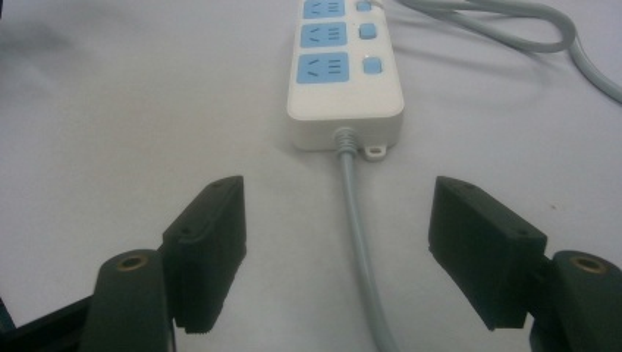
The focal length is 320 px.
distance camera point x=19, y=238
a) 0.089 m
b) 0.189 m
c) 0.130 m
b) 0.189 m
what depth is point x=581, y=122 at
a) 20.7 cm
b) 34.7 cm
a) 20.7 cm
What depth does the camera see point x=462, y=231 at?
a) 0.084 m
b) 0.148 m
a) 0.084 m
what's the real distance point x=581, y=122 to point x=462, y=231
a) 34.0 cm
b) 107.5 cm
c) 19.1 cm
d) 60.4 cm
c) 19.1 cm
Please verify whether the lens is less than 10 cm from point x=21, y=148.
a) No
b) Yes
a) No
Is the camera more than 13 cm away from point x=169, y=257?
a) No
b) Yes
a) No
